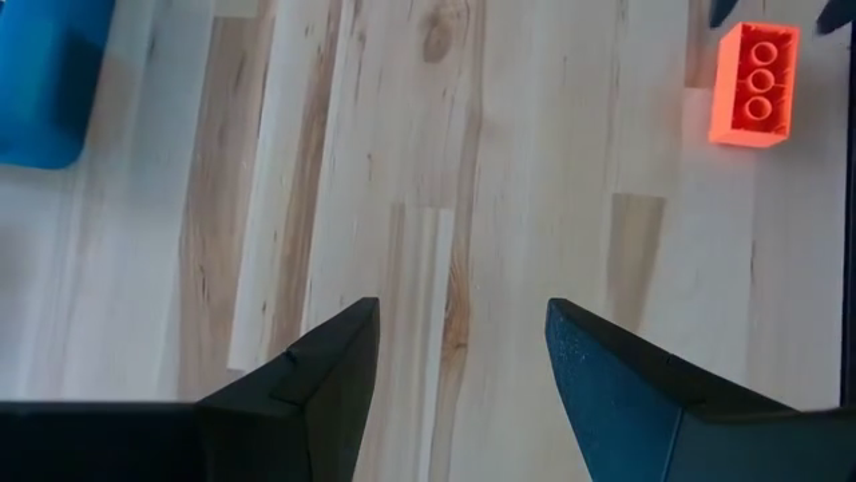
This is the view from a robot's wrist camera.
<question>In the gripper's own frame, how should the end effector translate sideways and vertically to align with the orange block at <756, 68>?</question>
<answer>17.4 centimeters to the right, 6.6 centimeters up</answer>
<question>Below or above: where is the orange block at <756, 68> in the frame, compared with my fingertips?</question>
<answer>above</answer>
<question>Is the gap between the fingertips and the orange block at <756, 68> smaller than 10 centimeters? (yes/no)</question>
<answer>no</answer>
